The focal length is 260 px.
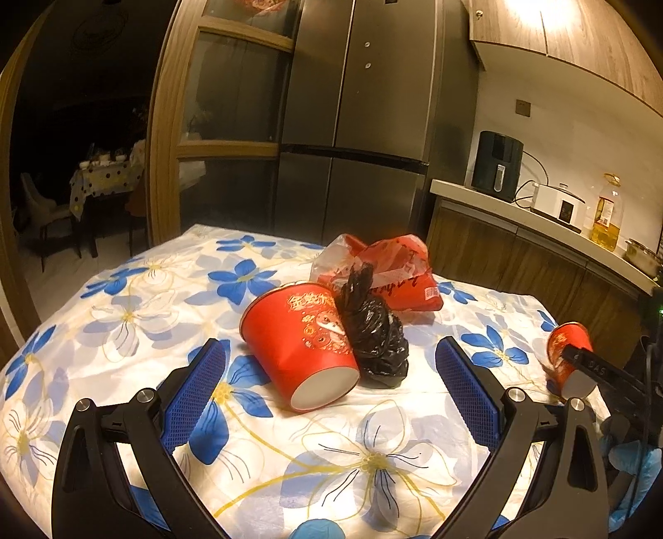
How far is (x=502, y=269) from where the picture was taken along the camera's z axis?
0.732 m

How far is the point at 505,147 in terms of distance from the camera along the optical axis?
839mm

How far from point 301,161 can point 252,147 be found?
259 mm

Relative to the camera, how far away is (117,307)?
7.98 inches

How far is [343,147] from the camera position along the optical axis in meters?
0.878

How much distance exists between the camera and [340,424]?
6.18 inches

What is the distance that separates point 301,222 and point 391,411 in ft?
3.352

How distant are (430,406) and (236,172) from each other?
121.9 cm

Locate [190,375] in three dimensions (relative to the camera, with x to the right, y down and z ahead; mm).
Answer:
(-50, 37, 77)

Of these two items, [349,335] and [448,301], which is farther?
[448,301]

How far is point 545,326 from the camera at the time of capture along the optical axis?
1.079 feet

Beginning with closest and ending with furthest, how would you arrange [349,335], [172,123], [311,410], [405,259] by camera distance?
[311,410]
[349,335]
[405,259]
[172,123]

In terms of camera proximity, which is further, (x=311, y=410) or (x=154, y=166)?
(x=154, y=166)

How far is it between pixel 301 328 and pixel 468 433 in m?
0.158

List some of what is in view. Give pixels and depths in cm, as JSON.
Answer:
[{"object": "knotted black bag", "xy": [375, 336], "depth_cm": 18.3}, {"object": "steel fridge", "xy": [352, 125], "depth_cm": 82.0}, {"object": "red plastic bag", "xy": [385, 270], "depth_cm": 26.7}]

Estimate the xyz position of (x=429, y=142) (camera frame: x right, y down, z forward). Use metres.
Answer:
(0.320, -0.414, 0.707)

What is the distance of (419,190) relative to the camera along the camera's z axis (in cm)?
77.6

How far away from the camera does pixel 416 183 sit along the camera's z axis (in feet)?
2.448
